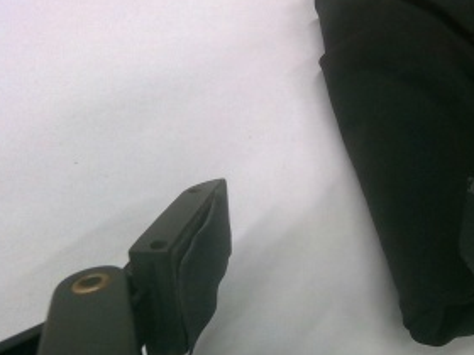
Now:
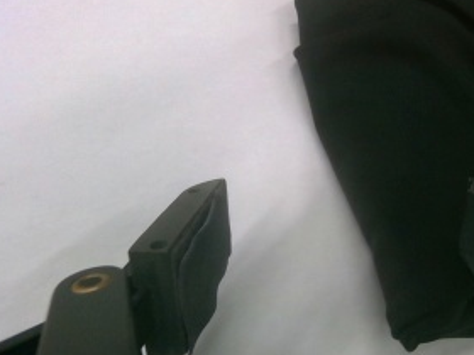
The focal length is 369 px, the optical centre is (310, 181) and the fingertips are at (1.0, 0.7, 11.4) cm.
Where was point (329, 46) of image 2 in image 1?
[343, 51]
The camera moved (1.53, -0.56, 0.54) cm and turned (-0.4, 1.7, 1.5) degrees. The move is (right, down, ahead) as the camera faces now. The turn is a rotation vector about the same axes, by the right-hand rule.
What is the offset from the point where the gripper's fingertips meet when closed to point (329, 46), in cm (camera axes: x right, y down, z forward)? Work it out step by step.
Same point in image 1: (343, 51)
Lens distortion: small
Without the rotation = (343, 51) rotated by (0.4, -1.7, -1.5) degrees = (329, 48)
Shift in y = 48 - 46 = 2 px, too small to triangulate
Depth by eye ≈ 15.8 cm
Right of the camera = (x - centre x) × depth / focal length = (329 - 310) × 15.8 / 369 = 0.8 cm
Down from the camera = (y - centre y) × depth / focal length = (46 - 181) × 15.8 / 369 = -5.8 cm
From the fingertips = (right, down, depth) - fingertips = (0.8, -5.8, 15.8) - (1.0, 0.7, 11.4) = (-0.2, -6.5, 4.4) cm
Between the fingers? no
